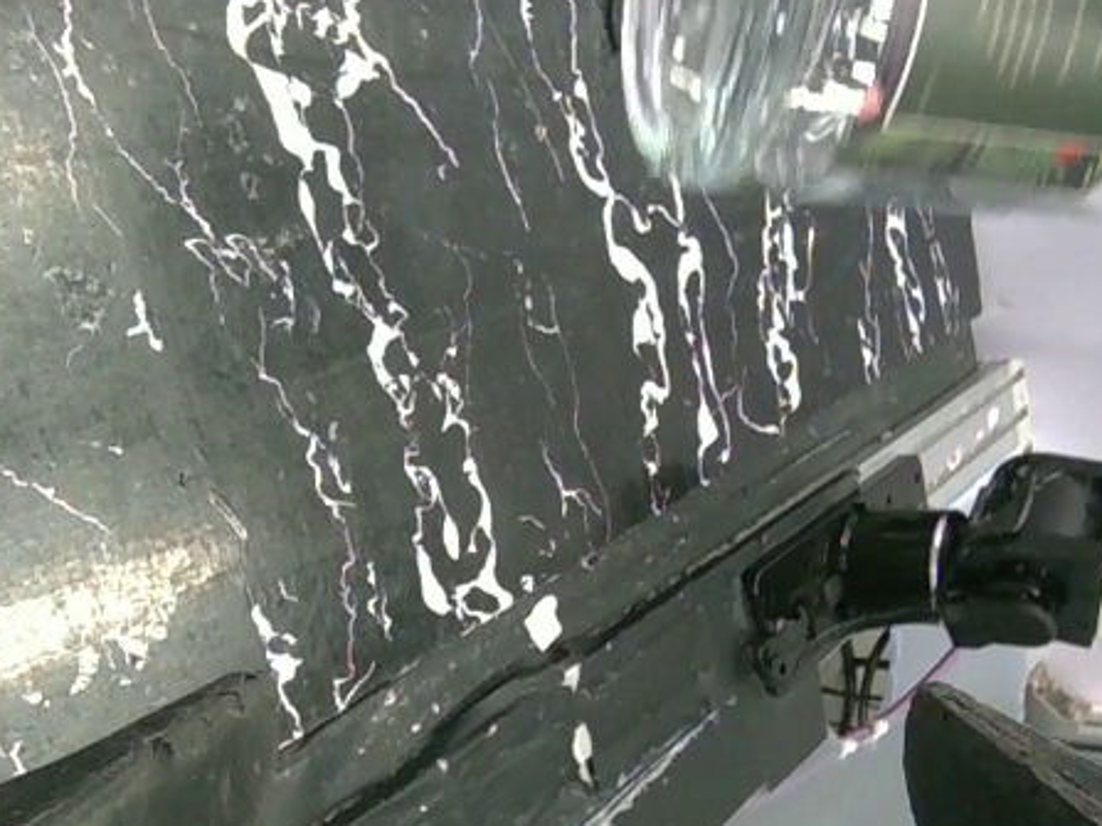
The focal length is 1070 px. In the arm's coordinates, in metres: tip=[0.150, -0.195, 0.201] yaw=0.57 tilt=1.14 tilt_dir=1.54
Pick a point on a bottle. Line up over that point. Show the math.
Bottle: pixel (864, 87)
Going straight down, the gripper lands at: (15, 625)
Offset right in the picture ≈ 0.112 m
Offset up in the picture ≈ 0.125 m
Picture right, in the arm's axes = (cos(yaw), sin(yaw)) = (cos(0.57), sin(0.57)) = (0.842, 0.540)
Picture up, in the arm's axes = (-sin(yaw), cos(yaw)) = (-0.540, 0.842)
Move = offset right × picture right + offset up × picture up = 0.112 × (0.842, 0.540) + 0.125 × (-0.540, 0.842) = (0.027, 0.166) m
New position = tip + move = (0.150, -0.195) + (0.027, 0.166) = (0.177, -0.029) m
Length of the move = √(0.027² + 0.166²) = 0.168 m
Lined up before moving (within 0.02 m)? 0.168 ≥ 0.02, so no
